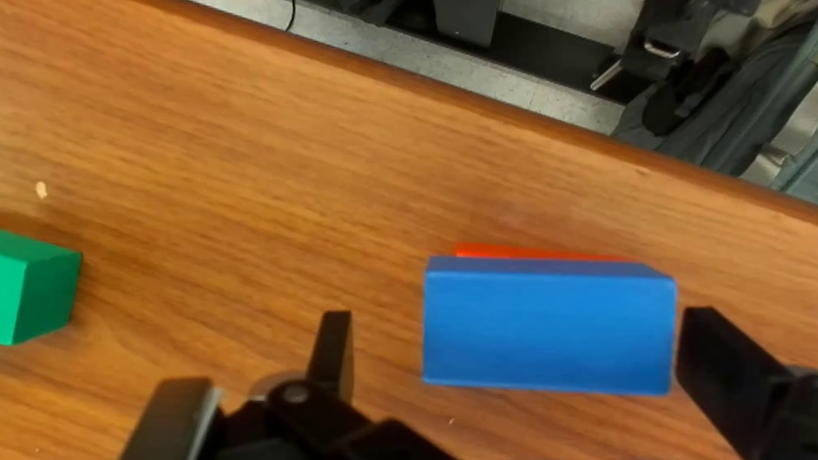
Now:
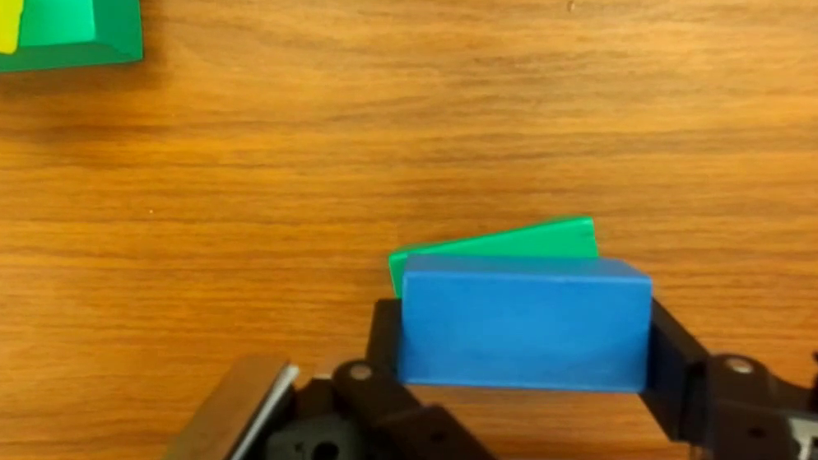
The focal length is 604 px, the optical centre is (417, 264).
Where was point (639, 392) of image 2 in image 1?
on the gripper
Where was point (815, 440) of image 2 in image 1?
on the gripper
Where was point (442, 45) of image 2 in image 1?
hidden
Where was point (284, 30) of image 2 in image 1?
[197, 345]
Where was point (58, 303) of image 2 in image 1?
out of view
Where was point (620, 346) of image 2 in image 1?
moved
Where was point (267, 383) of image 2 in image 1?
on the gripper
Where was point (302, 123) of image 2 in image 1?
hidden
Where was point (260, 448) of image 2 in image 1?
on the gripper
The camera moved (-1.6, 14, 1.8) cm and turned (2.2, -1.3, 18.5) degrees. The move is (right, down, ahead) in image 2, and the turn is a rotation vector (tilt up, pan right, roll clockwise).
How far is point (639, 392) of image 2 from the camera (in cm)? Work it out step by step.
Match in image 1: it moves with the camera, so can't triangulate
Estimated depth: about 15.2 cm
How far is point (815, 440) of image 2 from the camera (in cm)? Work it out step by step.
Match in image 1: it moves with the camera, so can't triangulate
Estimated depth: about 11.4 cm
